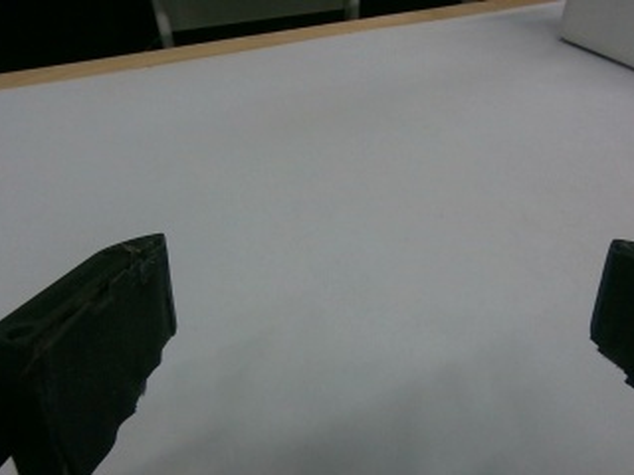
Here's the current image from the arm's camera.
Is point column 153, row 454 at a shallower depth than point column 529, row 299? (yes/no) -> Yes
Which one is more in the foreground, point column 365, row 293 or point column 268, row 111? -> point column 365, row 293
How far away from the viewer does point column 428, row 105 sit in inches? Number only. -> 12.6
